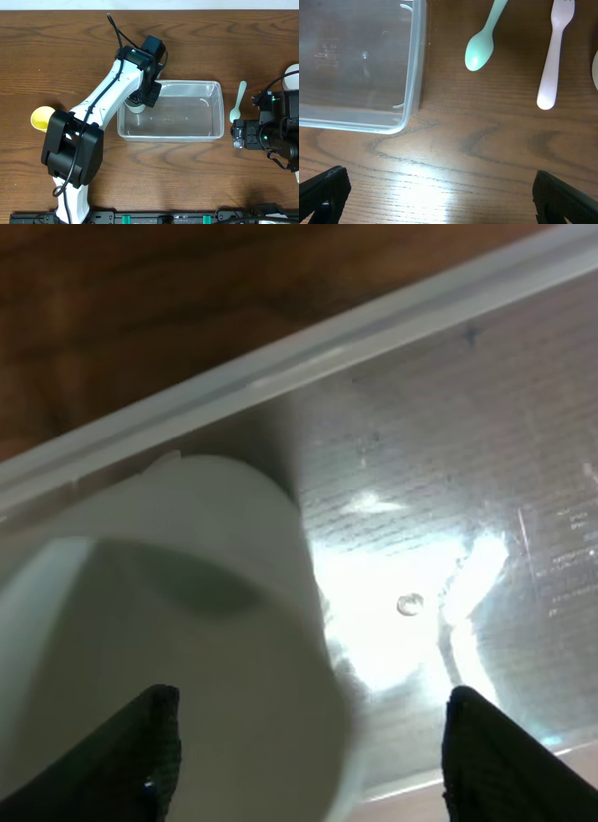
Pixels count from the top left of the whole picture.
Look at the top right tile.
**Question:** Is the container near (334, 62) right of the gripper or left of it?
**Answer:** left

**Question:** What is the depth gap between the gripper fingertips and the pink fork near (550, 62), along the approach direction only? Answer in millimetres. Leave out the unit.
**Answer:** 189

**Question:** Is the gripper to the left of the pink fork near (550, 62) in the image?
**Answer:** Yep.

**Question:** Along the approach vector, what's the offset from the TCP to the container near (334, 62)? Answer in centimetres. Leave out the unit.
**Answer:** 22.8

